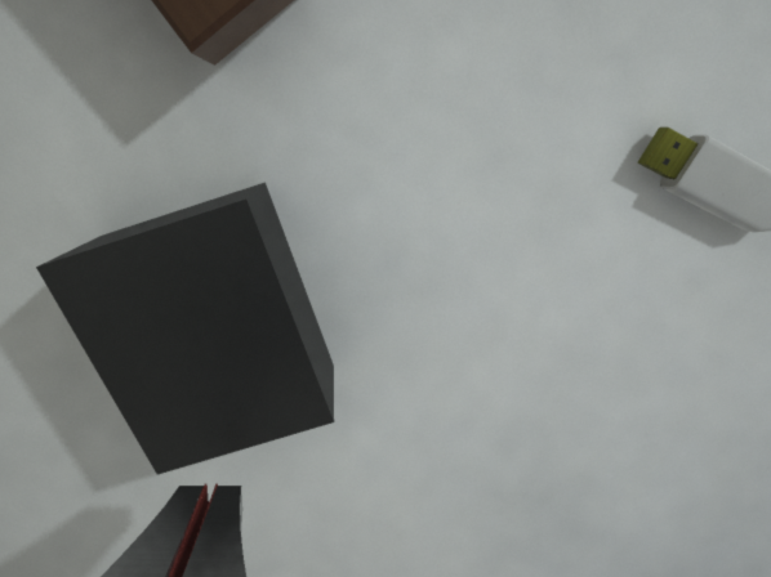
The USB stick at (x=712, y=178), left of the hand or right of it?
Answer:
Right
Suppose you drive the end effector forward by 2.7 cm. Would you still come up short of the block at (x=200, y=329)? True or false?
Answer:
False
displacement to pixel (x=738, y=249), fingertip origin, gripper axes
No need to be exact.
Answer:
Right: 18 cm, up: 5 cm and forward: 5 cm
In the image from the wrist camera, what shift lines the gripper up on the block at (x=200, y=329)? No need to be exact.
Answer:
Left: 0 cm and up: 4 cm
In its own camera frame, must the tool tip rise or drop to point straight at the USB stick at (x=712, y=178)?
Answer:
Up
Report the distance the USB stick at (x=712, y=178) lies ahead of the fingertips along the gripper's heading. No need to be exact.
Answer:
~4 cm
